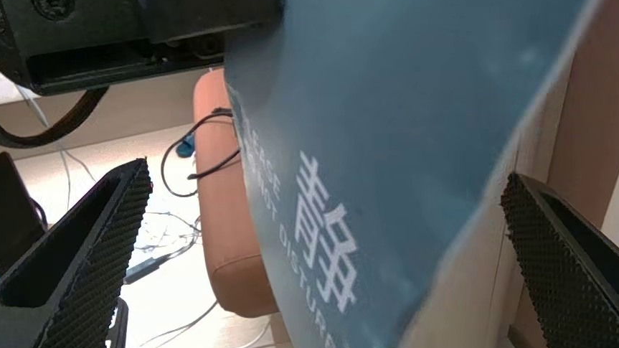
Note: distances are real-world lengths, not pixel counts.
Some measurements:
(1) Now find how far point <67, 170> is from point <597, 207>. No need to be exact. Tell me briefly.
Solution: Straight-line distance, point <597, 207> to point <67, 170>: 71 inches.
(2) Does point <222, 267> lie beyond 60 inches of the camera? Return a boolean.
Solution: False
(3) How far off is point <185, 311> from point <222, 267>? No need to be exact. Use a full sentence.
Solution: Point <222, 267> and point <185, 311> sit about 21 inches from each other.
(4) the depth at point <597, 207>? No need to be exact. Use a full sentence.
Solution: Point <597, 207> has a depth from the camera of 28 inches.
(5) Is the gap between the camera and point <185, 311> smaller than 70 inches? Return a boolean.
Solution: True
